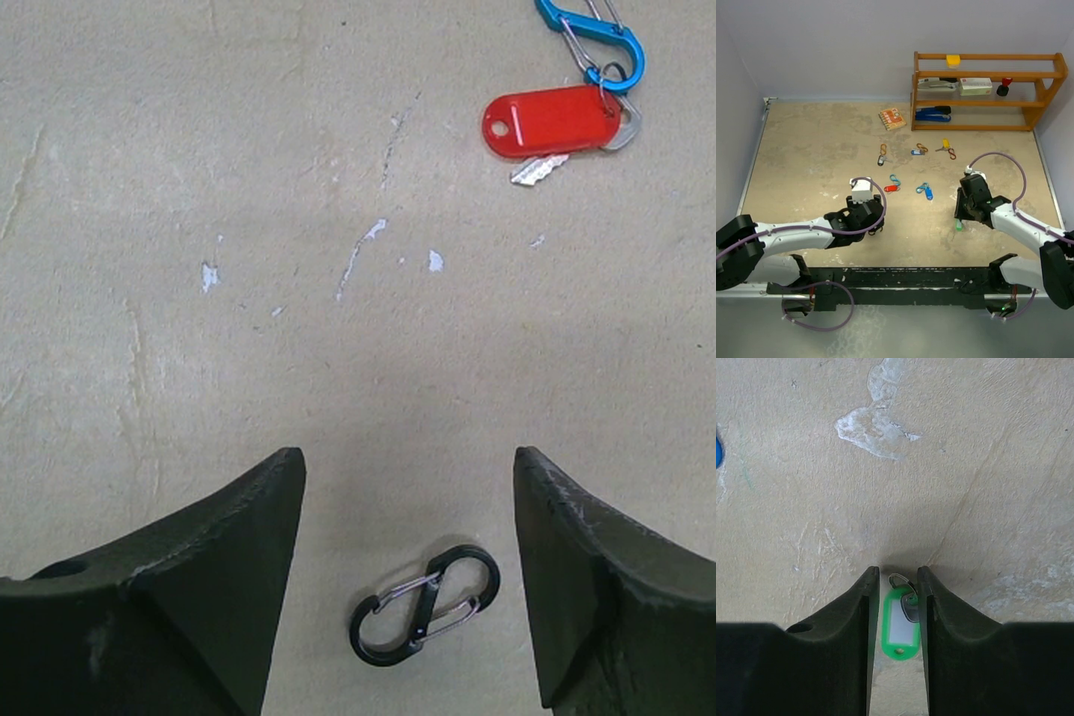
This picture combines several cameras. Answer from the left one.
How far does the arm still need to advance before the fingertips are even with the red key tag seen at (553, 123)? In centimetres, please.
11.1cm along the approach axis.
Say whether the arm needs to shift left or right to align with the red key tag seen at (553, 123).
Right!
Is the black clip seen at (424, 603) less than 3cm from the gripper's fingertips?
no
